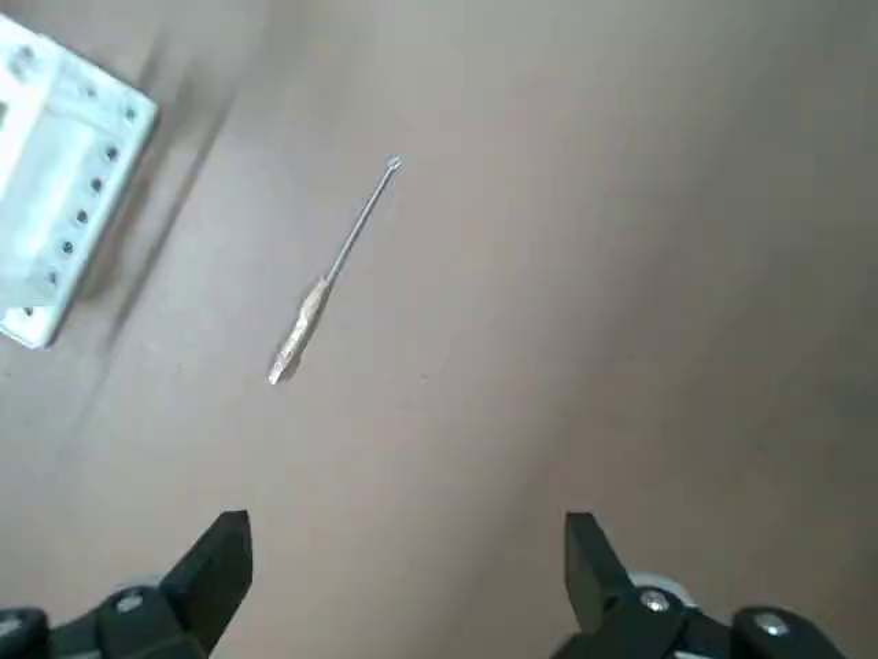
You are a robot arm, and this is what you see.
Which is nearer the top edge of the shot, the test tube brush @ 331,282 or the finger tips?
the test tube brush @ 331,282

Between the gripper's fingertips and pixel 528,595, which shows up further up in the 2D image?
the gripper's fingertips

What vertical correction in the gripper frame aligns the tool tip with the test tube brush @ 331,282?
0.063 m up

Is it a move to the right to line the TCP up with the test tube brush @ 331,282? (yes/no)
no

